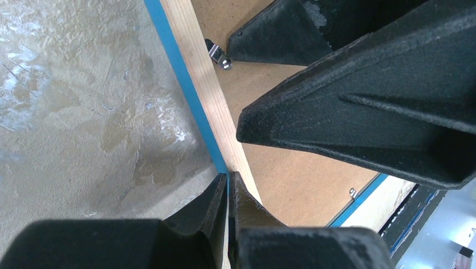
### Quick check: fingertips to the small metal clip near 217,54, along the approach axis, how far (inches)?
Looks like 1.8 in.

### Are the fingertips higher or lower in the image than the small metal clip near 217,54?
In the image, the fingertips appear lower than the small metal clip near 217,54.

